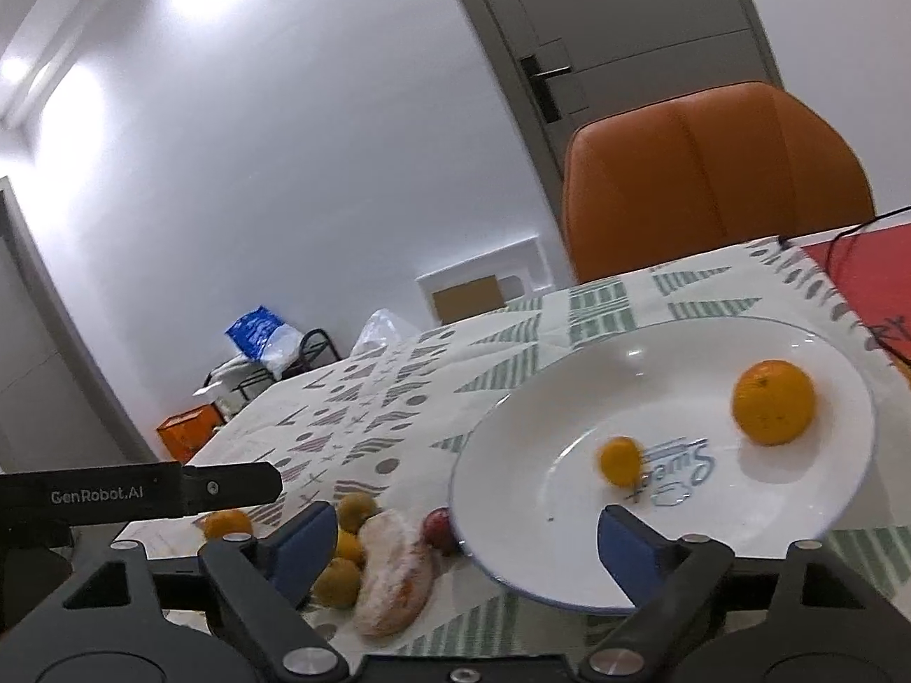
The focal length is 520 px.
Q1. Which way, left or right, is the correct direction to pan the camera to centre the smaller orange fruit at <618, 459>?
a. left
b. right
A1. b

Q2. If only the right half of the picture were kept, would the smaller orange fruit at <618, 459> be cropped out?
a. yes
b. no
A2. b

